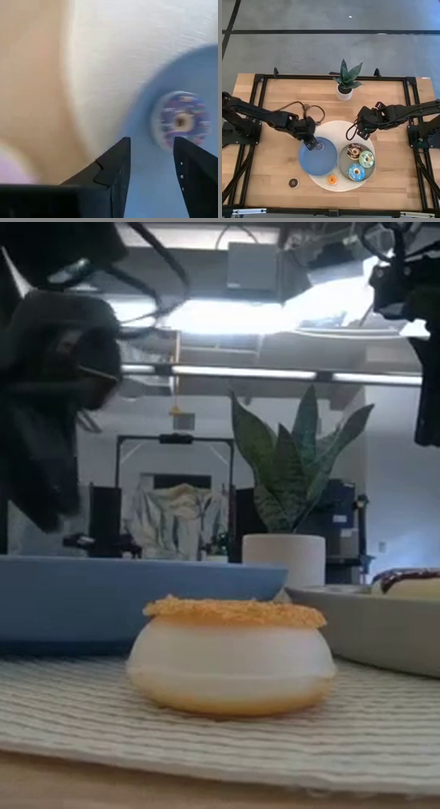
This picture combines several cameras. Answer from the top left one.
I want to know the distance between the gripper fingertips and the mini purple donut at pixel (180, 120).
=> Distance is 63 millimeters.
